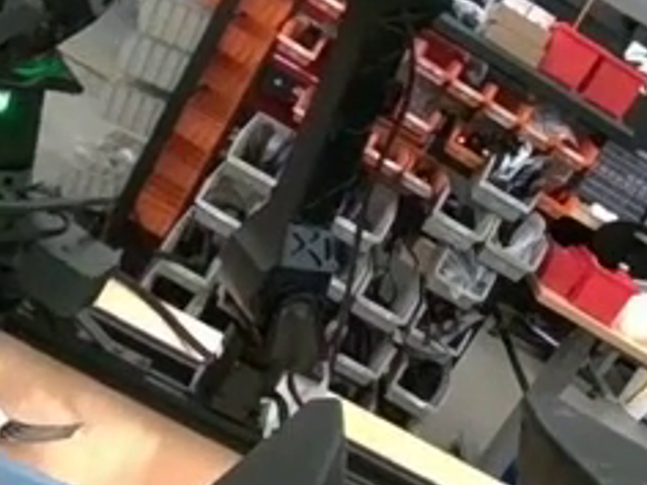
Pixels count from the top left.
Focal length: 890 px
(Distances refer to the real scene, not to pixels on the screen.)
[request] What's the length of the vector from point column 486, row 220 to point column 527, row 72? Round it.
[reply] 0.4 m
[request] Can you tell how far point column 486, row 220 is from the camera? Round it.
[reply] 2.2 m
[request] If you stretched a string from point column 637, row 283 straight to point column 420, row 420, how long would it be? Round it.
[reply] 0.7 m
